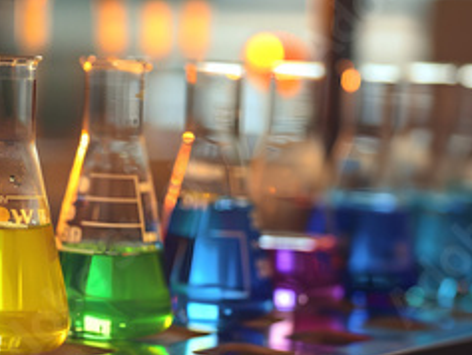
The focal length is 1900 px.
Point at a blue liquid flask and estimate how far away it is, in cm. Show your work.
Location: (214, 208)
Edge pixels: (208, 62), (216, 324)
Apparent span = sqrt((216 - 208)^2 + (324 - 62)^2) = 262 px
Real span ≈ 13.7 cm
Depth = focal length * real span / apparent span = 1900 * 13.7 / 262 = 99.4 cm
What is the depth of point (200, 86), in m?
1.012
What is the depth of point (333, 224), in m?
1.103
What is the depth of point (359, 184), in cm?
114.2
